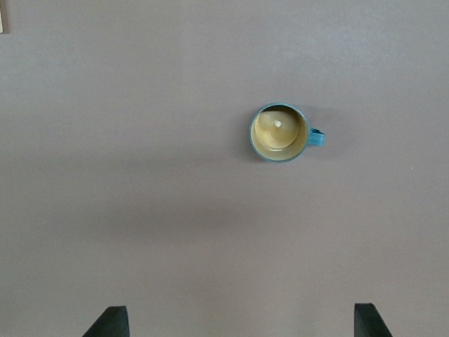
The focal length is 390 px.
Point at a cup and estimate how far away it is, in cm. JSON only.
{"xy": [280, 133], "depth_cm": 61.6}
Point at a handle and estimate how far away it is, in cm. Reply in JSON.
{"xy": [316, 136], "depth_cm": 59.7}
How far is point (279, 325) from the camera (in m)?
0.693
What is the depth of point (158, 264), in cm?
67.3
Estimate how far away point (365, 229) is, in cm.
65.2
